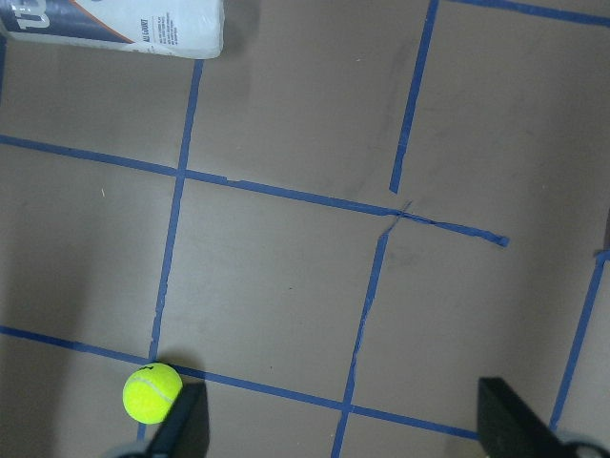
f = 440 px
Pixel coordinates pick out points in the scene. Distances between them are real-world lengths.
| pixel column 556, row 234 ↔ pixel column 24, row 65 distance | 0.64m |
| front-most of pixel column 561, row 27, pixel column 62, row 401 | Pixel column 561, row 27 |
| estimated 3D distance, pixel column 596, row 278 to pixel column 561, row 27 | 0.27m |
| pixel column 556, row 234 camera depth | 0.49m |
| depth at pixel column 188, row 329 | 0.54m |
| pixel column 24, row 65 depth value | 0.52m |
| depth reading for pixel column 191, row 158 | 0.51m |
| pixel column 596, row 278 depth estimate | 0.49m |
